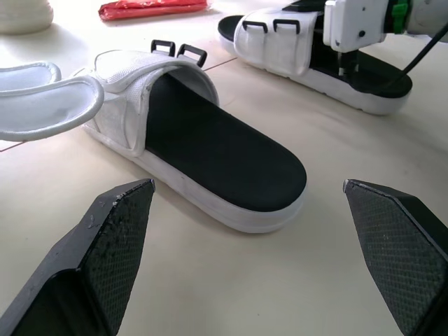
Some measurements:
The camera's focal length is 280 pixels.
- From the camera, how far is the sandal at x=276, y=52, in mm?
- 316 millimetres
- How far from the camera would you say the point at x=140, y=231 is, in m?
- 0.085 metres
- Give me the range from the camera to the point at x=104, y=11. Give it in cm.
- 43.4 centimetres
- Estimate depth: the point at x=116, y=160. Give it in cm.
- 21.7 centimetres
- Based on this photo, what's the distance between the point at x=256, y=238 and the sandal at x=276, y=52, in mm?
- 228 millimetres
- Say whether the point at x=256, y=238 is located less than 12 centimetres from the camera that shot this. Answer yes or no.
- No
